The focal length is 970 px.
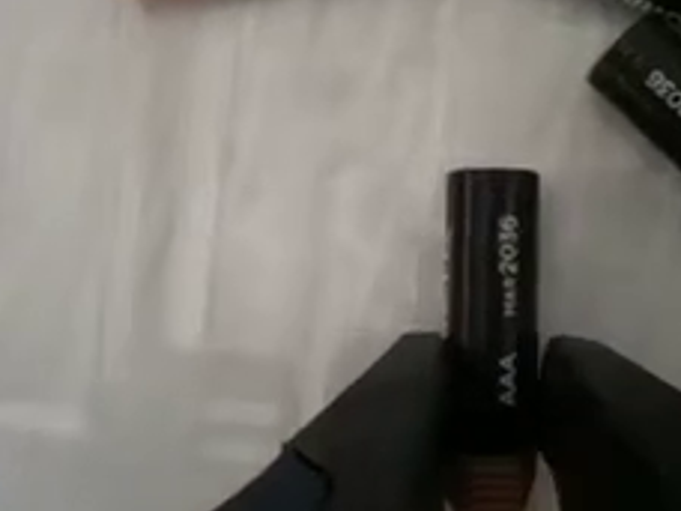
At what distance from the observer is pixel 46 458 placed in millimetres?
100

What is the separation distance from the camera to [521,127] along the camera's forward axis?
88mm

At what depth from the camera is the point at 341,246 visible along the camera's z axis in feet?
0.303

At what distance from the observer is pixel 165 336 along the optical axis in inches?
3.80

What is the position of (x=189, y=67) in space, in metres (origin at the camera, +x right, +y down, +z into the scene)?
(-0.015, -0.018, 0.095)

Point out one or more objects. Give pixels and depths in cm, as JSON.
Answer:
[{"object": "AAA batt", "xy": [491, 294], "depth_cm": 8.8}]

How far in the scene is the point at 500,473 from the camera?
0.293ft

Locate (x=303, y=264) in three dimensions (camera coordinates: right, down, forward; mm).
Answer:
(-3, 1, 93)

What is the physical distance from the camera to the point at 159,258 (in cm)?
9.6

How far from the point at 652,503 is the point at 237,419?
4.1 cm

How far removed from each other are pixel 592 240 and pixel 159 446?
0.046 m

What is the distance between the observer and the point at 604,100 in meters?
0.087

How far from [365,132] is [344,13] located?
0.038 ft

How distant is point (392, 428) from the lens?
8.0 cm
